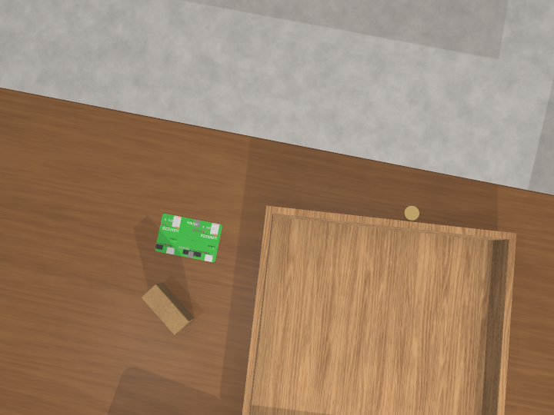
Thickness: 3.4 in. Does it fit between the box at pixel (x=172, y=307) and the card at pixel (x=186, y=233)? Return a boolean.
False

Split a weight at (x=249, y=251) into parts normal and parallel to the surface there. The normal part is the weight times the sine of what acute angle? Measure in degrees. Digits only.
90

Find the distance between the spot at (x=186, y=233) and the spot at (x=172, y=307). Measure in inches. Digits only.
4.3

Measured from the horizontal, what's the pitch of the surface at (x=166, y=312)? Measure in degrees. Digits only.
0

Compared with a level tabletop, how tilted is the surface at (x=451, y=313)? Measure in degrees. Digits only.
0

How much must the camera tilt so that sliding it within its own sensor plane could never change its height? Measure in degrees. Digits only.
6

